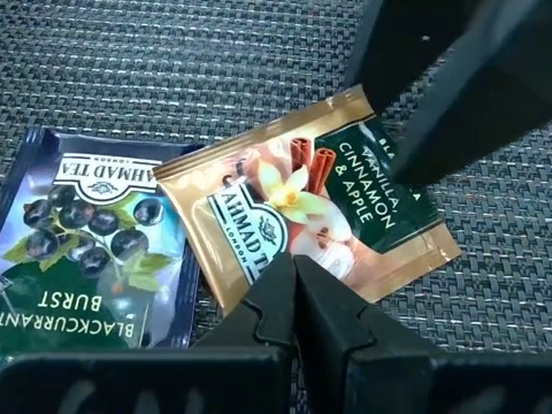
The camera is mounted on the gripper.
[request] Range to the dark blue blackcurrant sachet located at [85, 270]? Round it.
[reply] 0.10 m
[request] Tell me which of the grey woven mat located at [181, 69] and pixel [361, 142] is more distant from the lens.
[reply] The grey woven mat located at [181, 69]
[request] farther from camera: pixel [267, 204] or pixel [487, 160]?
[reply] Pixel [487, 160]
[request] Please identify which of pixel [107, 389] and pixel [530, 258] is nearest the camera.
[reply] Pixel [107, 389]
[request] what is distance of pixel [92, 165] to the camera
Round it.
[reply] 0.12 m
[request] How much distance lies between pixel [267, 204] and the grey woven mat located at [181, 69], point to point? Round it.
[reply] 0.07 m
